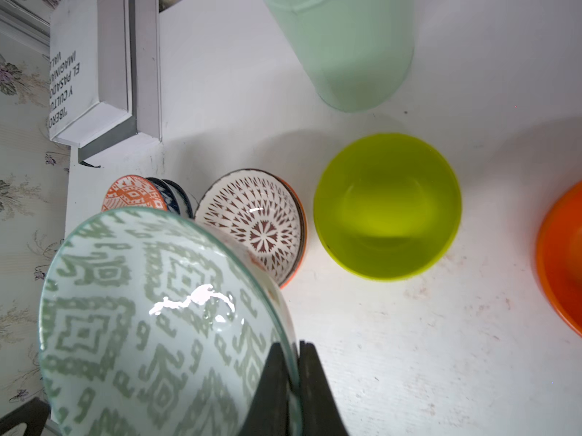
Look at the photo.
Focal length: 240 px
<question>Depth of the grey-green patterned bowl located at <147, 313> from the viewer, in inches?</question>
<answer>approx. 5.0 in</answer>
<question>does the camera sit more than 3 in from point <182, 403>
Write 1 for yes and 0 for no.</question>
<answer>1</answer>
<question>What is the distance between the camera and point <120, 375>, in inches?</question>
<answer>approx. 4.6 in</answer>
